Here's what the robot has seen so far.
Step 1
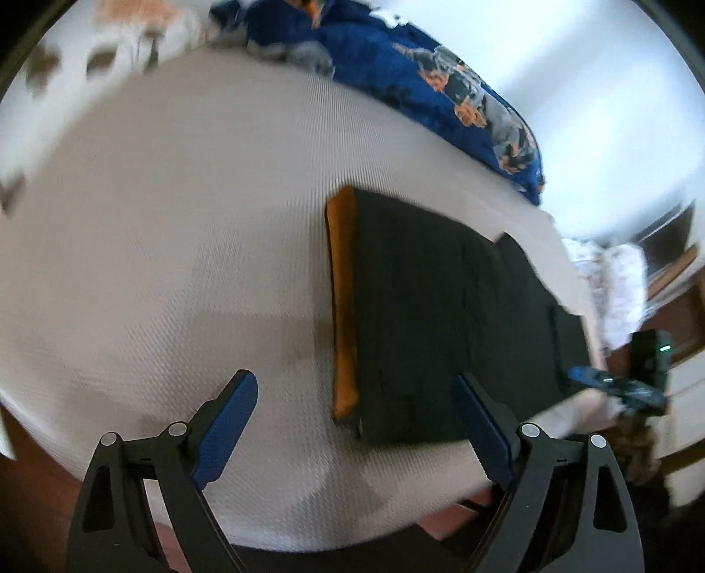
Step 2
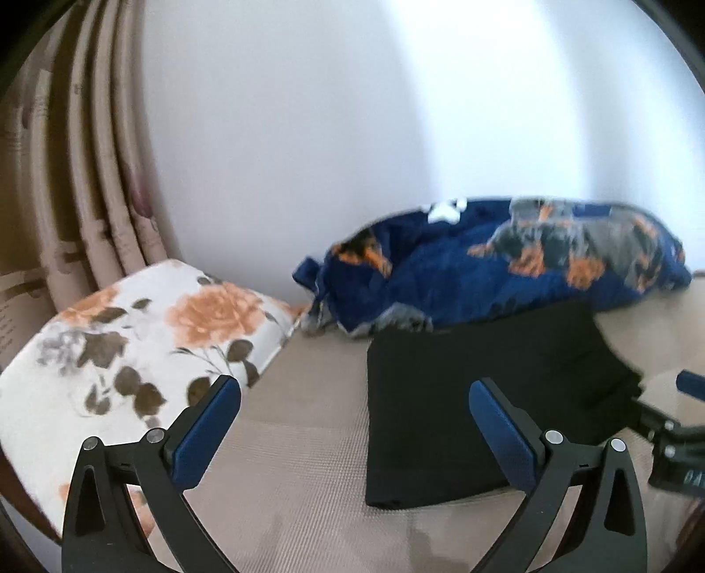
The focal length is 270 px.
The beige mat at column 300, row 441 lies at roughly 0.267 metres from the camera.
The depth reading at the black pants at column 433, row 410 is 0.237 metres.
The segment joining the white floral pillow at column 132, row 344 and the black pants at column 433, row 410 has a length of 0.413 metres.
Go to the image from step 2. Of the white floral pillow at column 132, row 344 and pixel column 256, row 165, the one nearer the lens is the white floral pillow at column 132, row 344.
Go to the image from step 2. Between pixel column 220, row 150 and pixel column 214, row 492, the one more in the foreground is pixel column 214, row 492.
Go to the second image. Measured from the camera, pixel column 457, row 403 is 0.241 metres away.
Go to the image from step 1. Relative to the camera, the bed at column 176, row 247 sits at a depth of 0.130 metres.
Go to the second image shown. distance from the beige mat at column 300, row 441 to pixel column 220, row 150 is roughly 0.614 metres
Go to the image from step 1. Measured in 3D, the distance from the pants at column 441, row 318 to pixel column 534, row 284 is 0.239 metres.
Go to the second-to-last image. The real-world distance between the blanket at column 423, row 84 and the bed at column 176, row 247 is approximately 0.457 metres.
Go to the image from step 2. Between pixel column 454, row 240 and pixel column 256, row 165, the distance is 0.437 metres.
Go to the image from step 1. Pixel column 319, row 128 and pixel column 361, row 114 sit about 0.112 metres from each other.
